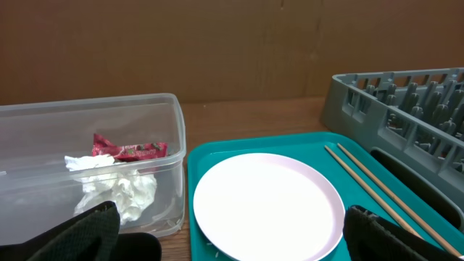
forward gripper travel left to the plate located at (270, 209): 15.7 cm
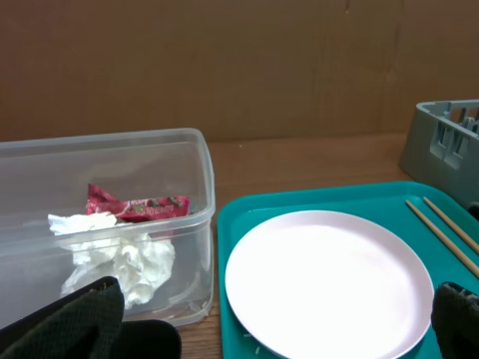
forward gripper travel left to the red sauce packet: 22.1 cm
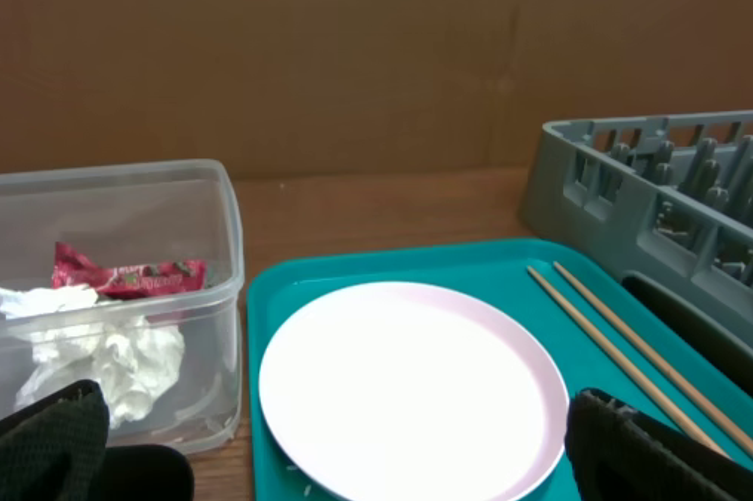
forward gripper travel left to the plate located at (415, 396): 15.7 cm
